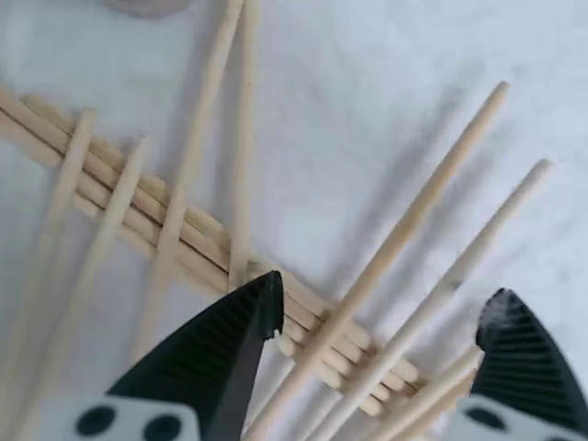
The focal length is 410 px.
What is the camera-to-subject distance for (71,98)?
0.137m

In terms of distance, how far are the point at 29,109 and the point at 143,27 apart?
4.7cm

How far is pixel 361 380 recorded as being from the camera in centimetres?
15.2

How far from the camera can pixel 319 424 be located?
159 millimetres

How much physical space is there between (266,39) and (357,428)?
0.470ft

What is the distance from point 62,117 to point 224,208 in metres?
0.061

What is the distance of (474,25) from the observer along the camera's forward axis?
136 millimetres

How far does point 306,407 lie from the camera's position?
158 millimetres

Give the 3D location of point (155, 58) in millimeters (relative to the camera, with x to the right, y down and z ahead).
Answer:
(-48, -53, 136)

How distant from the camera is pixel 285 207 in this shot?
14.5 centimetres

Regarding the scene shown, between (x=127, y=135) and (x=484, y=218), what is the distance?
4.98 inches

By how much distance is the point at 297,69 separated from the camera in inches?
5.39

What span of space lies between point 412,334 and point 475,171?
62mm

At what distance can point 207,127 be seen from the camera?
0.140 meters

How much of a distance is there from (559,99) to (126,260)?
159 mm

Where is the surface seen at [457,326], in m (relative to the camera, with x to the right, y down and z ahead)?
(0.057, 0.039, 0.154)

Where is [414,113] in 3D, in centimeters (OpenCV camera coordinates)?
(3.8, -3.6, 14.0)

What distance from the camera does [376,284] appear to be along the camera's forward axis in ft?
0.489
